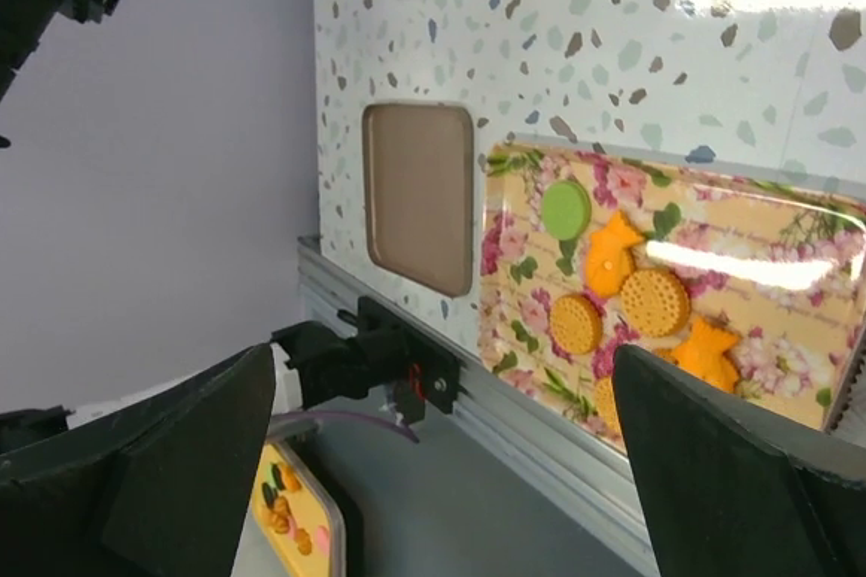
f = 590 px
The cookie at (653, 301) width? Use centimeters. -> ~4.6 cm
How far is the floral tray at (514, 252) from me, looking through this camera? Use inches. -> ~20.1 in
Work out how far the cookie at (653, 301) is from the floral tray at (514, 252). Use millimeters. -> ~149 mm
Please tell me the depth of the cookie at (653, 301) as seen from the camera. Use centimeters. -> ~39.1 cm
